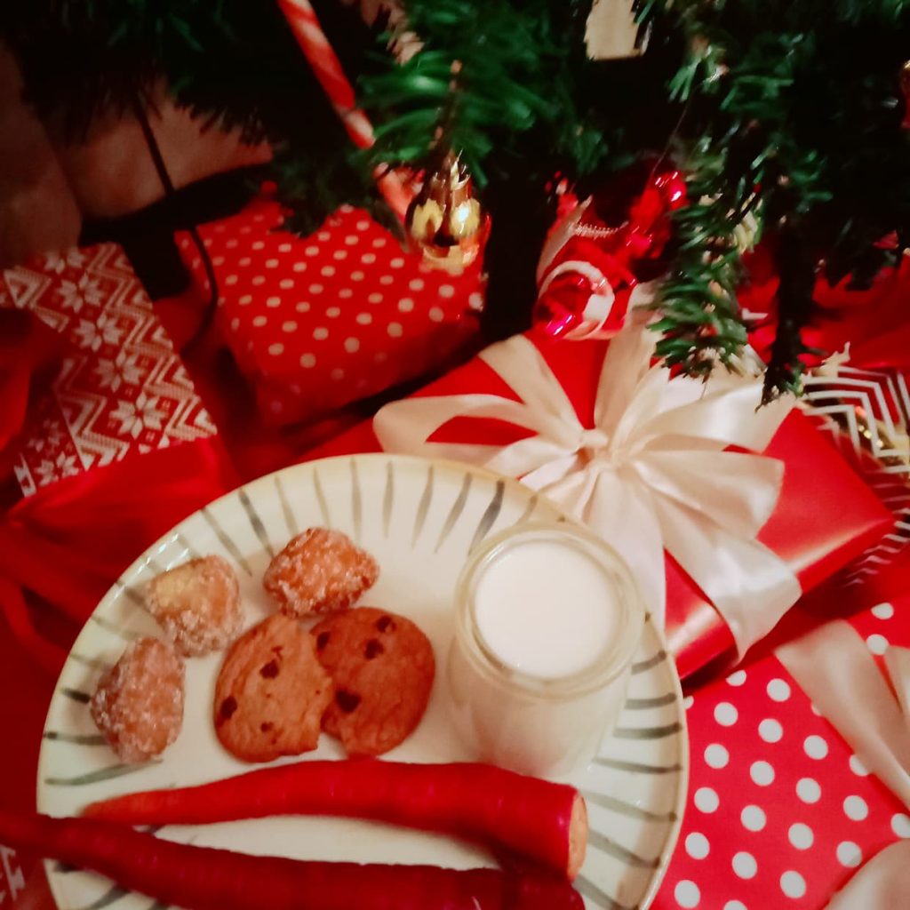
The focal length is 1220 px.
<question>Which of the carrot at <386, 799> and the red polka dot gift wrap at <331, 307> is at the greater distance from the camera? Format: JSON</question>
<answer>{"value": "red polka dot gift wrap"}</answer>
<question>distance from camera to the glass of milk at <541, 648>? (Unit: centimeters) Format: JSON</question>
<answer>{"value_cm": 46.0}</answer>
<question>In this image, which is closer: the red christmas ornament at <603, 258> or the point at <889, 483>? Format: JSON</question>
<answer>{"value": "red christmas ornament at <603, 258>"}</answer>
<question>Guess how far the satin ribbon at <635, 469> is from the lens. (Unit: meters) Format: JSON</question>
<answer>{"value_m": 0.561}</answer>
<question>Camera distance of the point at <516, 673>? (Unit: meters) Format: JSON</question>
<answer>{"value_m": 0.448}</answer>
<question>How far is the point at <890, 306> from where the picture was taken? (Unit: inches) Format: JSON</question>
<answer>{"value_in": 26.7}</answer>
